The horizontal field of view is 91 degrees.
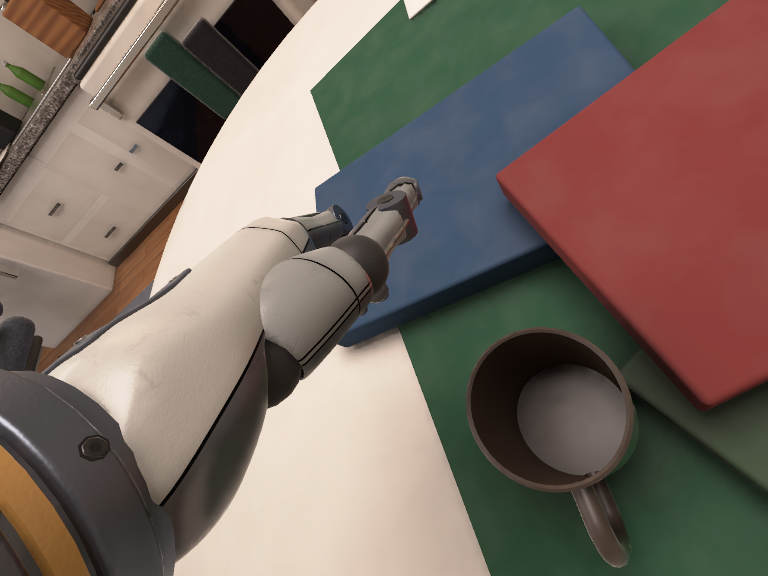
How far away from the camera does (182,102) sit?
2016mm

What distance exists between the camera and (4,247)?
2.617 m

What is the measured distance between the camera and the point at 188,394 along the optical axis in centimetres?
7.1

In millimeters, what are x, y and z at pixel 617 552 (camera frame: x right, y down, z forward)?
(109, 124, 176)

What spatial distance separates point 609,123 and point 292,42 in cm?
76.6

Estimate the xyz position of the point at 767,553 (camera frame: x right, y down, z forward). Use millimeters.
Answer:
(203, 140, 199)

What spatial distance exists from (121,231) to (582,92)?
138.72 inches

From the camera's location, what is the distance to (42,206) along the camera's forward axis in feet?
8.753

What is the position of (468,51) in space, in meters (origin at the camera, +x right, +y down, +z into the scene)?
(0.105, -0.294, 0.469)

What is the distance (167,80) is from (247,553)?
2253 mm

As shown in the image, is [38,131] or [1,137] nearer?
[38,131]

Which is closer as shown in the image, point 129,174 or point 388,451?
point 388,451

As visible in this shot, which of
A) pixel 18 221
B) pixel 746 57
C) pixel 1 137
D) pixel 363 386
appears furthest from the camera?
pixel 18 221

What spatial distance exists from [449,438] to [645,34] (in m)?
0.400

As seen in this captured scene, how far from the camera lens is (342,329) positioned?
110 millimetres

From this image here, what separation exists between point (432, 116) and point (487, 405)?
12.37 inches

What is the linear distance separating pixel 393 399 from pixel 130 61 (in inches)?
85.55

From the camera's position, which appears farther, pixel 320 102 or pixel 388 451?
pixel 320 102

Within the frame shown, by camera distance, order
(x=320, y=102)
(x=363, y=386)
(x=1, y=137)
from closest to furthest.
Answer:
(x=363, y=386) < (x=320, y=102) < (x=1, y=137)

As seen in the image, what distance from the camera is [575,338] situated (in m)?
0.202

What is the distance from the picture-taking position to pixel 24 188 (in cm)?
254.0

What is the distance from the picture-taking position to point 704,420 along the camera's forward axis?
211 millimetres

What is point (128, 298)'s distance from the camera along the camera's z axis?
9.402ft
